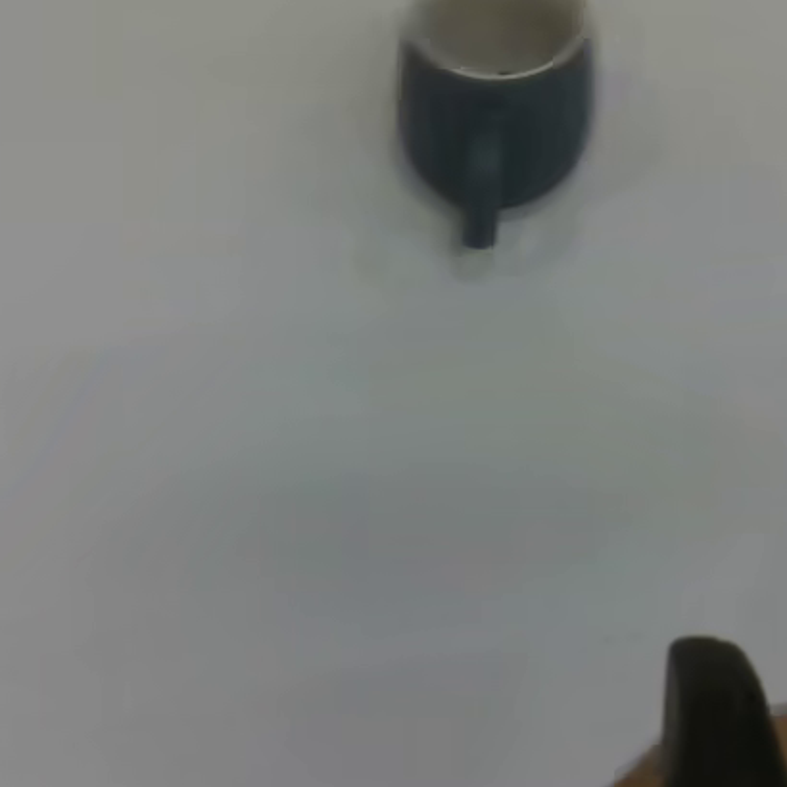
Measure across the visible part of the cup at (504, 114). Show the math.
Physical size ≈ 8.9 cm
Edges: (398, 114), (592, 114)
Size in the image = 592 − 398 = 194 px
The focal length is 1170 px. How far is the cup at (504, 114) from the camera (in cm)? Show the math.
Depth = focal length × physical size ÷ size in the image = 1170 × 8.9 ÷ 194 = 53.7 cm
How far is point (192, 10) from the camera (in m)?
0.619
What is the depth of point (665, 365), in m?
0.535
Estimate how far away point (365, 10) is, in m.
0.621
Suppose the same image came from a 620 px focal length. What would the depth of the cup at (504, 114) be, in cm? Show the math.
Depth = focal length × physical size ÷ size in the image = 620 × 8.9 ÷ 194 = 28.4 cm
